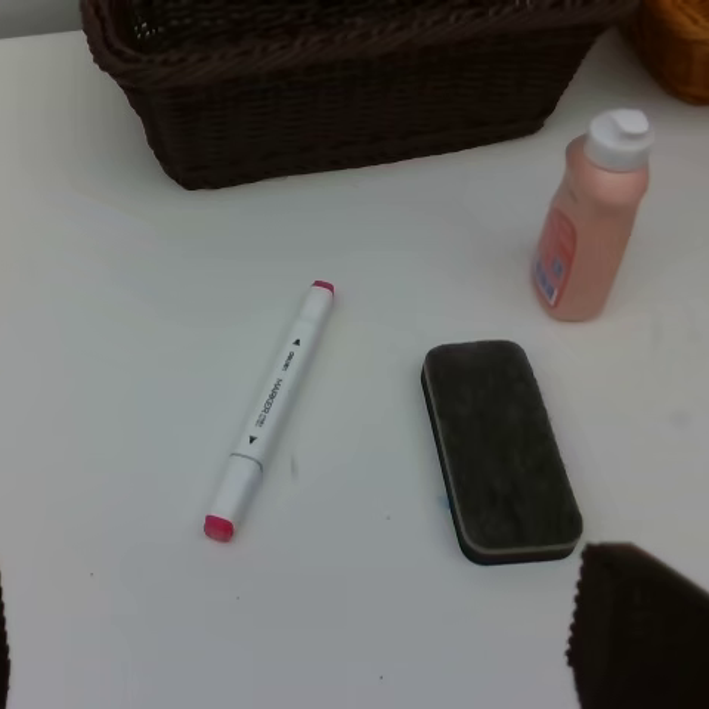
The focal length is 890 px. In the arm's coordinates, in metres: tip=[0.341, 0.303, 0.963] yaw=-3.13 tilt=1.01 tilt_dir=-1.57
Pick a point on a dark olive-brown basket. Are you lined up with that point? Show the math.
Dark olive-brown basket: pixel (341, 89)
Where the gripper would land if it went straight down: below the picture
Offset right in the picture ≈ 0.049 m
Offset up in the picture ≈ 0.362 m
Picture right, in the arm's axes = (cos(yaw), sin(yaw)) = (cos(-3.13), sin(-3.13)) = (-1.000, -0.012)
Picture up, in the arm's axes = (-sin(yaw), cos(yaw)) = (0.012, -1.000)
Move = offset right × picture right + offset up × picture up = 0.049 × (-1.000, -0.012) + 0.362 × (0.012, -1.000) = (-0.045, -0.363) m
Goal = tip + move = (0.341, 0.303) + (-0.045, -0.363) = (0.296, -0.060) m
Length of the move = √((-0.045)² + (-0.363)²) = 0.366 m
Lined up (within 0.02 m)? 0.366 ≥ 0.02, so no
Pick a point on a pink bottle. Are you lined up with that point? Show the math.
Pink bottle: pixel (585, 222)
Where the gripper would land if it went straight down: below the picture
Offset right in the picture ≈ 0.158 m
Offset up in the picture ≈ 0.253 m
Picture right, in the arm's axes = (cos(yaw), sin(yaw)) = (cos(-3.13), sin(-3.13)) = (-1.000, -0.012)
Picture up, in the arm's axes = (-sin(yaw), cos(yaw)) = (0.012, -1.000)
Move = offset right × picture right + offset up × picture up = 0.158 × (-1.000, -0.012) + 0.253 × (0.012, -1.000) = (-0.155, -0.255) m
Goal = tip + move = (0.341, 0.303) + (-0.155, -0.255) = (0.186, 0.048) m
Length of the move = √((-0.155)² + (-0.255)²) = 0.298 m
Lined up (within 0.02 m)? 0.298 ≥ 0.02, so no
